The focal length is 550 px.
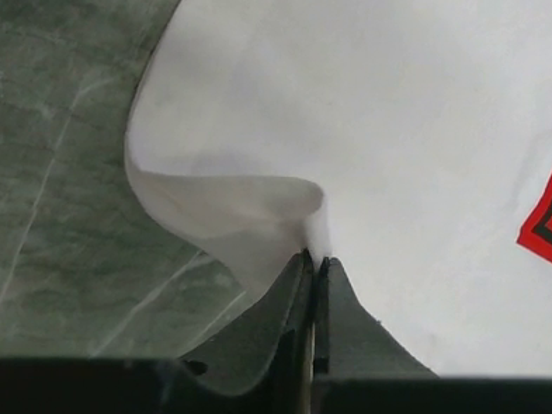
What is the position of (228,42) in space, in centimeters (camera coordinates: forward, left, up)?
(18.3, 1.5, 5.4)

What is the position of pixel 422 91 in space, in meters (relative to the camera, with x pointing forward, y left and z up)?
(0.224, -0.061, 0.048)

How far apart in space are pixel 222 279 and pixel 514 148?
0.16 meters

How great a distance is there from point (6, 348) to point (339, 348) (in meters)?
0.15

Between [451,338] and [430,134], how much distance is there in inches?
5.20

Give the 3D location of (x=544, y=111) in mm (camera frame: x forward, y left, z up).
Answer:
(262, -135, 48)

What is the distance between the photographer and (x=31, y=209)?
178 mm

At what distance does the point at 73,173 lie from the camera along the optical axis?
17.9 cm

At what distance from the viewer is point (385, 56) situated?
21.1 cm

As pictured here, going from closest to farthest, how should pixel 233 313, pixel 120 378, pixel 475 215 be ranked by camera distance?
pixel 120 378
pixel 233 313
pixel 475 215

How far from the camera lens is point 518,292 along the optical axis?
12.52 inches

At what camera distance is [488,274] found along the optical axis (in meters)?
0.29

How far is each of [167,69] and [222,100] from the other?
2.1 centimetres

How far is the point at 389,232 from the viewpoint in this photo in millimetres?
248

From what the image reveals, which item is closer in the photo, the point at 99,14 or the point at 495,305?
the point at 99,14

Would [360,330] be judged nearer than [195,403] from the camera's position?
No

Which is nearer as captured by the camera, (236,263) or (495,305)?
(236,263)

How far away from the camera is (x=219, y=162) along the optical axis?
198mm

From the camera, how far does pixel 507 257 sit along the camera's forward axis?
0.30 metres

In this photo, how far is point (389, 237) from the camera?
0.25m

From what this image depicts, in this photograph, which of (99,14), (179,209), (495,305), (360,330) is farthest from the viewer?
(495,305)

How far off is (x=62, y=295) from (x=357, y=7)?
0.14 meters

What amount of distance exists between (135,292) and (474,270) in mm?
177
